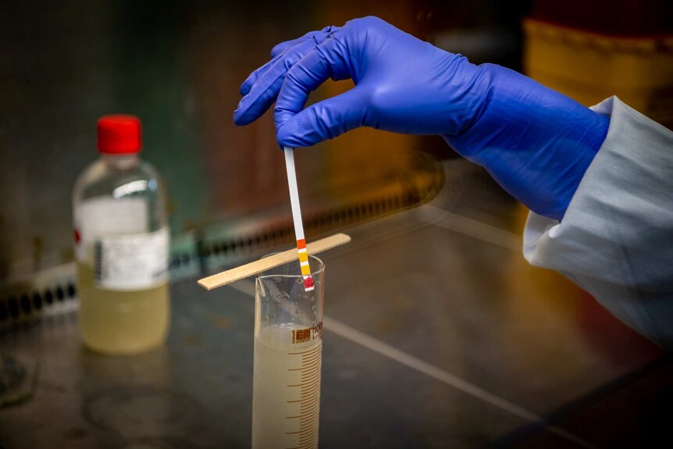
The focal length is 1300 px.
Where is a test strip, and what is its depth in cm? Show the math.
Location: (298, 219)
Endpoints: (287, 147), (308, 290)
Span in pixels = √((308 - 287)² + (290 - 147)²) = 145 px
True span ≈ 8.7 cm
Distance = focal length × true span / span in pixels = 1300 × 8.7 / 145 = 78.0 cm
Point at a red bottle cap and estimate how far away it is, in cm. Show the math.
Location: (119, 134)
Endpoints: (98, 135), (140, 134)
Span in pixels = √((140 - 98)² + (135 - 134)²) = 42 px
True span ≈ 3.2 cm
Distance = focal length × true span / span in pixels = 1300 × 3.2 / 42 = 99.0 cm
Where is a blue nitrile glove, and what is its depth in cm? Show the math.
Location: (430, 105)
Endpoints: (255, 70), (596, 151)
Span in pixels = √((596 - 255)² + (151 - 70)²) = 350 px
True span ≈ 22.3 cm
Distance = focal length × true span / span in pixels = 1300 × 22.3 / 350 = 82.8 cm
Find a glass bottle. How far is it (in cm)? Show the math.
Location: (122, 244)
Endpoints: (117, 115), (124, 352)
Span in pixels = √((124 - 117)² + (352 - 115)²) = 237 px
True span ≈ 19.0 cm
Distance = focal length × true span / span in pixels = 1300 × 19.0 / 237 = 104.2 cm
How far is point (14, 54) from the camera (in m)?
1.017
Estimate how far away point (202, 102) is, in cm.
115.7
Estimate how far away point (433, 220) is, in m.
1.273
